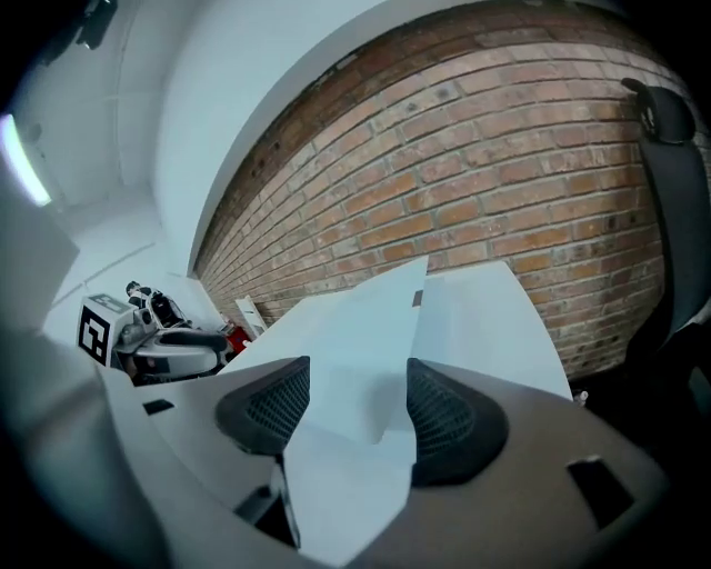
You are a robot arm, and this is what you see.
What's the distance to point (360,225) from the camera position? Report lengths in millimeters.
506 millimeters
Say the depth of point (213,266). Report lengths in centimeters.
131.0 centimeters
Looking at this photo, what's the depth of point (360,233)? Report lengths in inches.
20.5 inches
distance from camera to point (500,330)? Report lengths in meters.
0.199 meters
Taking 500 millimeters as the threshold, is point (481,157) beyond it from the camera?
no
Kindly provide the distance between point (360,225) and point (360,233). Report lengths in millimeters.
28 millimeters
